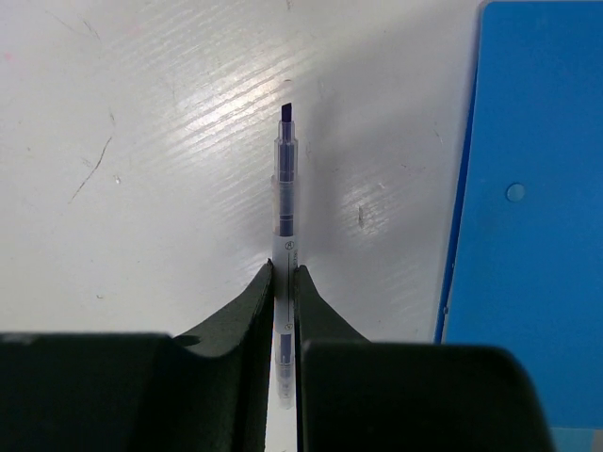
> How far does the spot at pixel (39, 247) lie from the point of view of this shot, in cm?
18.4 centimeters.
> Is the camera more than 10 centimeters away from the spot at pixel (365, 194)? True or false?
True.
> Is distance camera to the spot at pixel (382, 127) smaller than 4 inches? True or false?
False.
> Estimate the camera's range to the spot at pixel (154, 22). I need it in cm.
14.9 centimeters.
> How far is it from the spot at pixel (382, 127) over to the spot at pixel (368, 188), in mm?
28 millimeters.
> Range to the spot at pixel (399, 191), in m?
0.168 meters.
